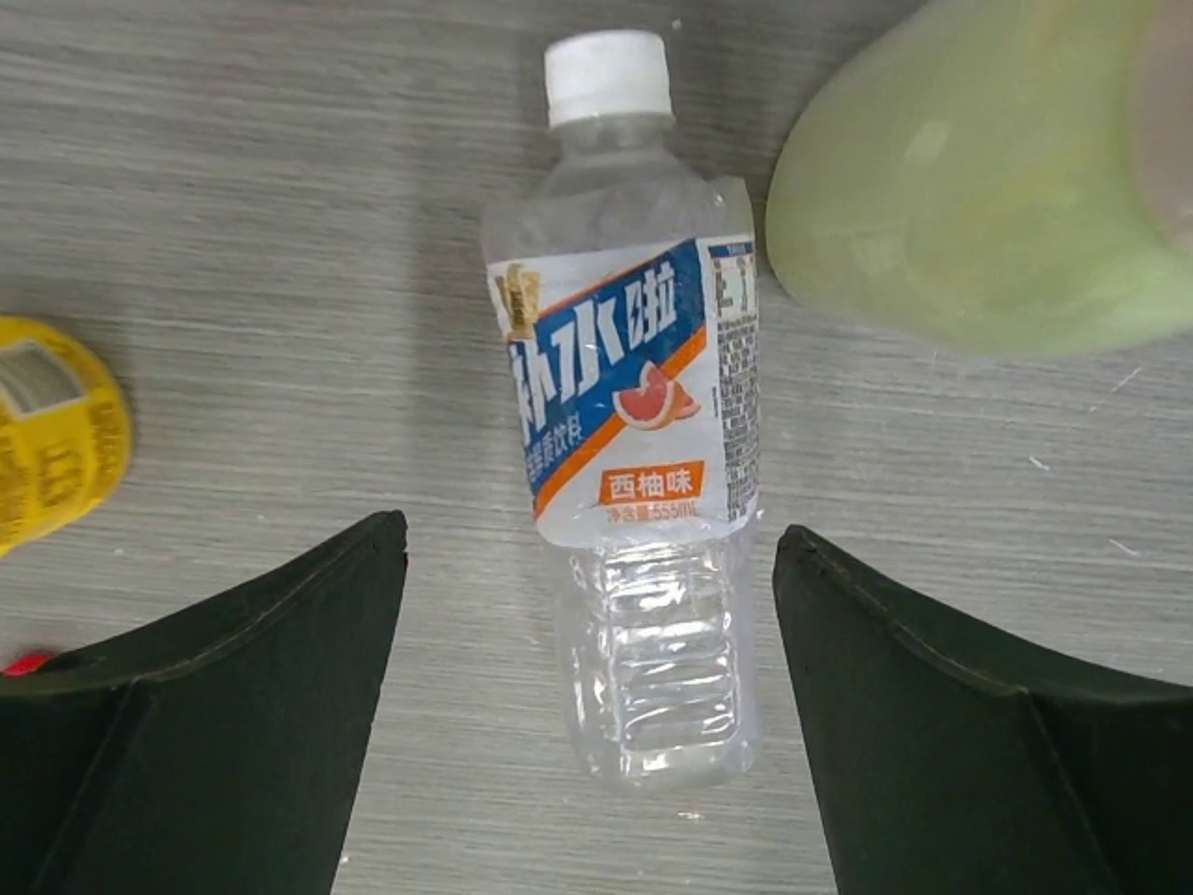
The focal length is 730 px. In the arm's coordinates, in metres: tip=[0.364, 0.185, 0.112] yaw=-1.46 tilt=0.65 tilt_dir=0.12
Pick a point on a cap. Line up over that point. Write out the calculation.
Cap: pixel (603, 73)
Spot straight below the gripper: (588, 497)
Offset right in the image ≈ 0.003 m
Offset up in the image ≈ 0.097 m
Image right, in the arm's axes = (cos(yaw), sin(yaw)) = (cos(-1.46), sin(-1.46)) = (0.111, -0.994)
Image up, in the arm's axes = (-sin(yaw), cos(yaw)) = (0.994, 0.111)
Move = offset right * image right + offset up * image up = 0.003 * (0.111, -0.994) + 0.097 * (0.994, 0.111) = (0.097, 0.008) m
New position = tip + move = (0.364, 0.185) + (0.097, 0.008) = (0.461, 0.193) m
Length of the move = sqrt(0.097^2 + 0.008^2) = 0.097 m
Already lined up (within 0.02 m)? 0.097 >= 0.02, so no
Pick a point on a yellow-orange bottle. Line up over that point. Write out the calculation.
Yellow-orange bottle: pixel (64, 411)
Spot straight below the gripper: (588, 497)
Offset right in the image ≈ -0.149 m
Offset up in the image ≈ 0.014 m
Image right, in the arm's axes = (cos(yaw), sin(yaw)) = (cos(-1.46), sin(-1.46)) = (0.111, -0.994)
Image up, in the arm's axes = (-sin(yaw), cos(yaw)) = (0.994, 0.111)
Move = offset right * image right + offset up * image up = -0.149 * (0.111, -0.994) + 0.014 * (0.994, 0.111) = (-0.003, 0.150) m
New position = tip + move = (0.364, 0.185) + (-0.003, 0.150) = (0.361, 0.335) m
Length of the move = sqrt((-0.003)^2 + 0.150^2) = 0.150 m
Already lined up (within 0.02 m)? 0.150 >= 0.02, so no
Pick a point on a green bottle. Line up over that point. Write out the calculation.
Green bottle: pixel (983, 187)
Spot straight below the gripper: (588, 497)
Offset right in the image ≈ 0.060 m
Offset up in the image ≈ 0.065 m
Image right, in the arm's axes = (cos(yaw), sin(yaw)) = (cos(-1.46), sin(-1.46)) = (0.111, -0.994)
Image up, in the arm's axes = (-sin(yaw), cos(yaw)) = (0.994, 0.111)
Move = offset right * image right + offset up * image up = 0.060 * (0.111, -0.994) + 0.065 * (0.994, 0.111) = (0.071, -0.052) m
New position = tip + move = (0.364, 0.185) + (0.071, -0.052) = (0.435, 0.133) m
Length of the move = sqrt(0.071^2 + (-0.052)^2) = 0.088 m
Already lined up (within 0.02 m)? 0.088 >= 0.02, so no
